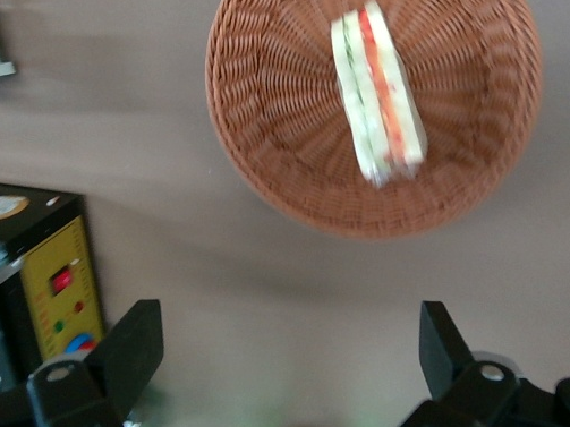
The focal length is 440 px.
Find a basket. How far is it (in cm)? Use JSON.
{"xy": [258, 172], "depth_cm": 44.2}
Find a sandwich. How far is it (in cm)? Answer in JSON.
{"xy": [377, 93], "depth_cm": 34.9}
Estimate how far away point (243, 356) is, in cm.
60.2
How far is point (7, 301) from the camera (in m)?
0.449
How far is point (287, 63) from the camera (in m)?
0.431
